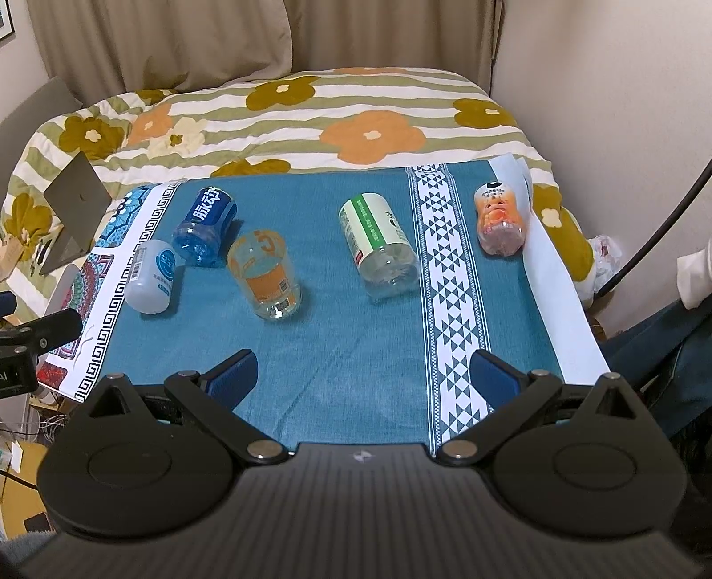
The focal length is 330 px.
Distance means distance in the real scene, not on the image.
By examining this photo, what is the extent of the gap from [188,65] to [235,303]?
1483 millimetres

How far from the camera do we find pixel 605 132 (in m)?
0.64

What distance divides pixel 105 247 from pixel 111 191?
2.019 ft

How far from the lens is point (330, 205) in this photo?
0.45 meters

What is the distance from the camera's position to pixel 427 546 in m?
0.03

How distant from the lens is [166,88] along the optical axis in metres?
1.29

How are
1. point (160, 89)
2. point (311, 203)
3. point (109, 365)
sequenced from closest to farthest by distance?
point (109, 365) < point (311, 203) < point (160, 89)

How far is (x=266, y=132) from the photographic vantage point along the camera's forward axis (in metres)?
0.91

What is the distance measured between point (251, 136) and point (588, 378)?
1.01 meters

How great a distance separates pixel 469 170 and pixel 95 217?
3.173 feet

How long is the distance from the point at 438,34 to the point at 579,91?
76.9 centimetres

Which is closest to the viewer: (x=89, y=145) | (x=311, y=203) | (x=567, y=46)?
(x=311, y=203)

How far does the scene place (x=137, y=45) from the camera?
1000 mm

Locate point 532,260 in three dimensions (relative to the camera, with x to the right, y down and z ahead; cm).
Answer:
(18.9, -1.5, 33.2)

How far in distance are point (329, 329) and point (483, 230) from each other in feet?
0.67

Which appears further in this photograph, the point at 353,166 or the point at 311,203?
the point at 353,166

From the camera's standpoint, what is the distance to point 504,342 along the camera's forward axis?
1.054ft

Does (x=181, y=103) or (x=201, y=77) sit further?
(x=201, y=77)

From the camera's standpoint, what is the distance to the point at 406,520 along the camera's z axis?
0.04m

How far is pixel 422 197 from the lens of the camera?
455 millimetres

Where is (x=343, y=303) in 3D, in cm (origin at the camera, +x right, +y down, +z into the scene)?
(-1.9, 3.2, 35.9)

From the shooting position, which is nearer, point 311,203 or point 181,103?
point 311,203

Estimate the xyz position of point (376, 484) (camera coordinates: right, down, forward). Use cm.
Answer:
(0.3, 3.5, 4.7)
